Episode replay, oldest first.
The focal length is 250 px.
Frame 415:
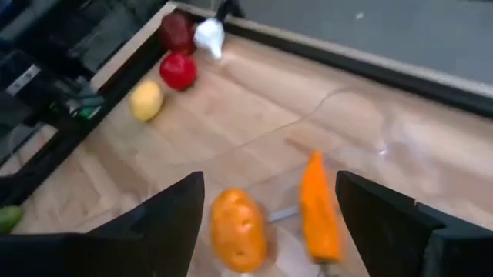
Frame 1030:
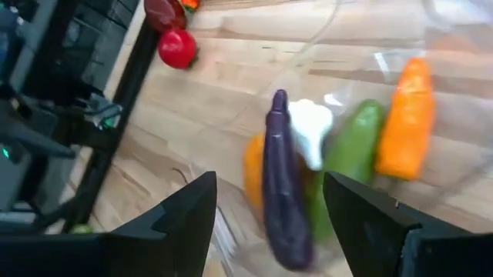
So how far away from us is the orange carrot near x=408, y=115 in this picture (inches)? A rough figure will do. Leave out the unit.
9
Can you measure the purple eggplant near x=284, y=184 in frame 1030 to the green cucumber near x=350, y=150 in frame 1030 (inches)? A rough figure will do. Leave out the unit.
3
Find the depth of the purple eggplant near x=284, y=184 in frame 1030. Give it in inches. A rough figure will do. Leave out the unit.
9
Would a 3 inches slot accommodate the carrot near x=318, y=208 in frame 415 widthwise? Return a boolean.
True
